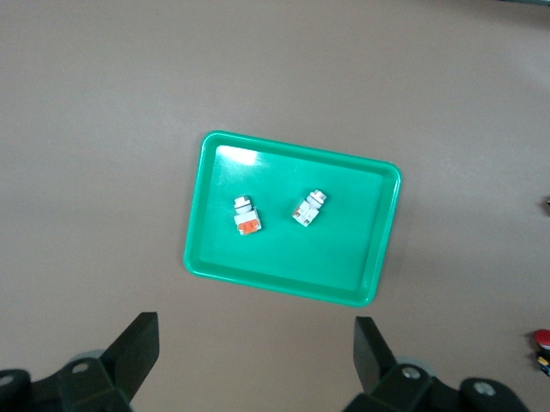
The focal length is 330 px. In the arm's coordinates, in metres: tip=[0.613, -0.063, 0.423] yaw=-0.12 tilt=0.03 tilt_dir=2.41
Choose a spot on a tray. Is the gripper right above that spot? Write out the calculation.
Tray: at (284, 287)
Going straight down, the gripper lands at: (279, 228)
Gap right in the image ≈ 0.007 m
Gap up in the image ≈ -0.103 m
Image right, in the arm's axes = (cos(yaw), sin(yaw)) = (cos(-0.12), sin(-0.12)) = (0.993, -0.120)
Image up, in the arm's axes = (-sin(yaw), cos(yaw)) = (0.120, 0.993)
Move = gap right × image right + gap up × image up = 0.007 × (0.993, -0.120) + (-0.103) × (0.120, 0.993) = (-0.005, -0.103) m
Target = tip + move = (0.613, -0.063) + (-0.005, -0.103) = (0.608, -0.166) m
Length of the move = √((-0.005)² + (-0.103)²) = 0.103 m
Lined up (within 0.02 m)? 0.103 ≥ 0.02, so no
